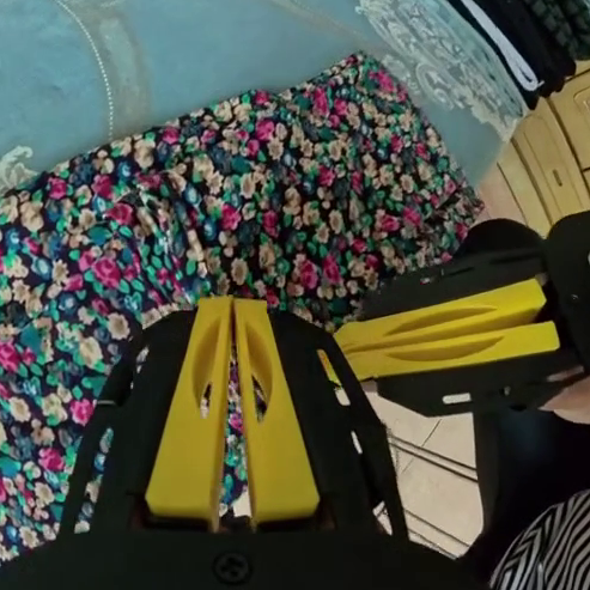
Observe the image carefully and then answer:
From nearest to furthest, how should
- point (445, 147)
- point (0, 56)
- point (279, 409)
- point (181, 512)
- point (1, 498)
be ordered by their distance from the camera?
point (181, 512) → point (279, 409) → point (1, 498) → point (0, 56) → point (445, 147)

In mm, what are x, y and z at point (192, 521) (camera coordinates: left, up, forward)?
(19, -46, 56)

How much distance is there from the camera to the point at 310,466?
7.0cm

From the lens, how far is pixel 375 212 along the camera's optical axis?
0.247 m

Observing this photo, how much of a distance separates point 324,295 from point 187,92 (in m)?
0.180

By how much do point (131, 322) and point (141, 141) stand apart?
0.364ft

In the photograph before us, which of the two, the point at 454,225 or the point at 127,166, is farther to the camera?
the point at 454,225

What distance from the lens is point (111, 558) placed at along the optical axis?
0.040 m

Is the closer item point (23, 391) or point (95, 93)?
point (23, 391)

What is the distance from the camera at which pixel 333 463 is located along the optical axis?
0.229ft

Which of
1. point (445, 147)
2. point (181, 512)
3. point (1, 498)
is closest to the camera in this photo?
point (181, 512)

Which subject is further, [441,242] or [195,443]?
[441,242]

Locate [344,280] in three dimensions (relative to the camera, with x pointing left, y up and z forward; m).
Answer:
(-0.034, 0.010, 0.233)

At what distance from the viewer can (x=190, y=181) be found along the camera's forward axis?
0.636 ft

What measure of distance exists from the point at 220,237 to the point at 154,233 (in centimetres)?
4.0

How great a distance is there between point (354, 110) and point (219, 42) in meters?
0.127

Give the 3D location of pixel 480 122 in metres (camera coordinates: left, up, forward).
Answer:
(-0.257, 0.230, 0.395)

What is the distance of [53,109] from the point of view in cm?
17.2

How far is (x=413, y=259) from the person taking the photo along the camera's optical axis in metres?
0.253

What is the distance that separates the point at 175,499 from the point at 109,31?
0.313m

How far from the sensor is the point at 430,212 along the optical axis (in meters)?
0.256

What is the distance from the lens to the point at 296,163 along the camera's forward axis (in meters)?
0.227

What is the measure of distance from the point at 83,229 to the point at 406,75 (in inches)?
14.66
